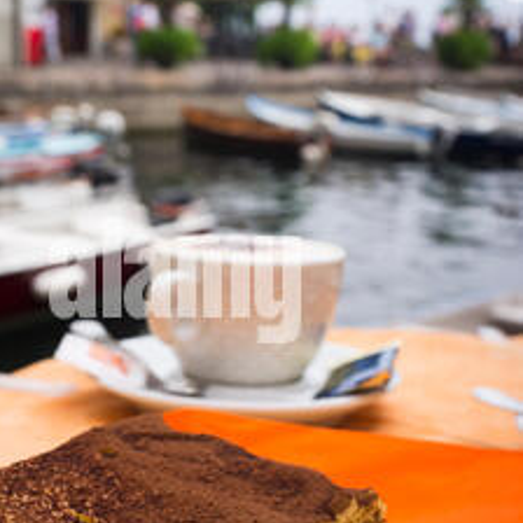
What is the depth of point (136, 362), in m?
0.877
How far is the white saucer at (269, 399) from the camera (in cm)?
79.9
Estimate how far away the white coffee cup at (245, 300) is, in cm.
82.8
